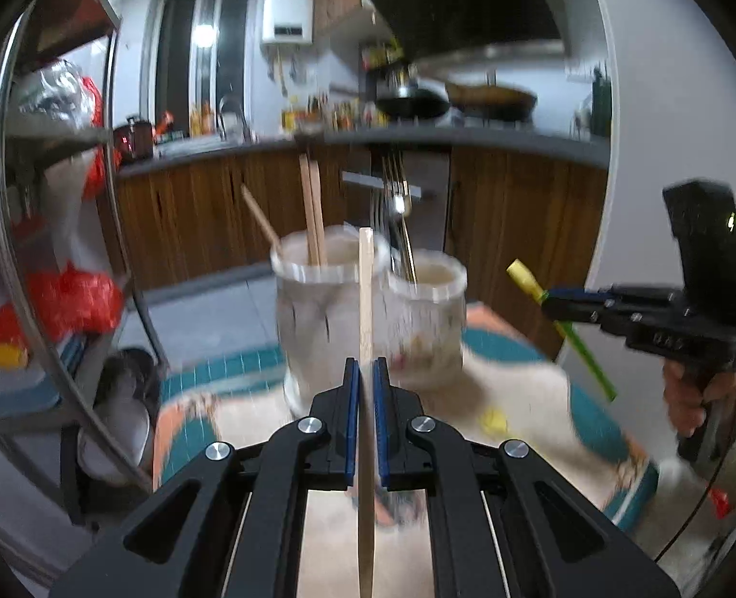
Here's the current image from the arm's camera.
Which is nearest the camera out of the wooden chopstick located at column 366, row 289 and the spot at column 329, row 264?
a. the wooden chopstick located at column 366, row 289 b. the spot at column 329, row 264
a.
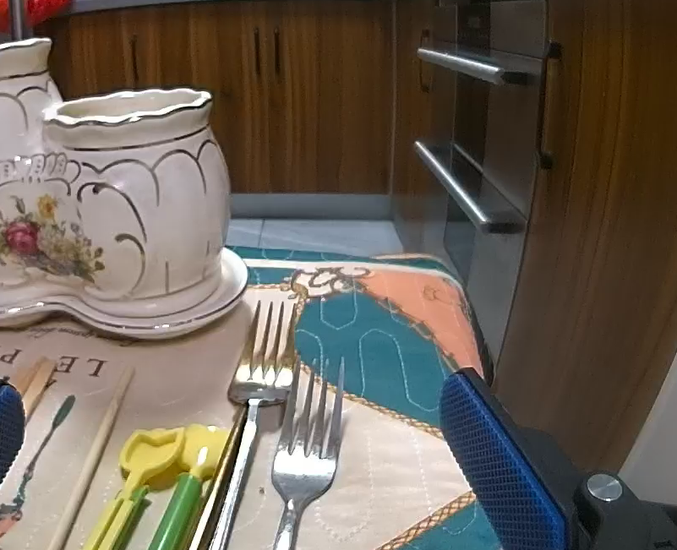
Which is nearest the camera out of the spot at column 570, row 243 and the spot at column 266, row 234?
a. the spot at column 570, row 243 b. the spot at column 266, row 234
a.
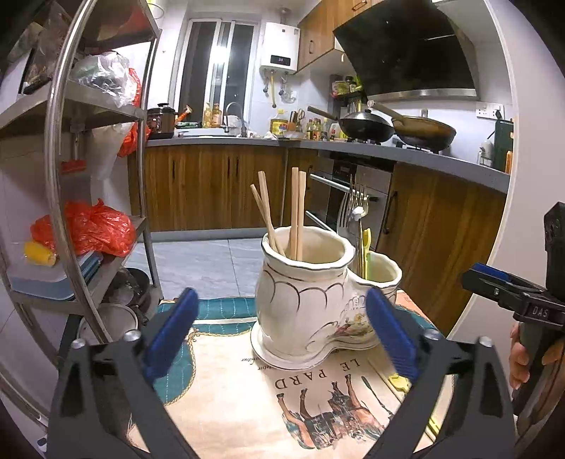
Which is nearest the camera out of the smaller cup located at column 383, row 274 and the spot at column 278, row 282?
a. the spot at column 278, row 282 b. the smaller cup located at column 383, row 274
a.
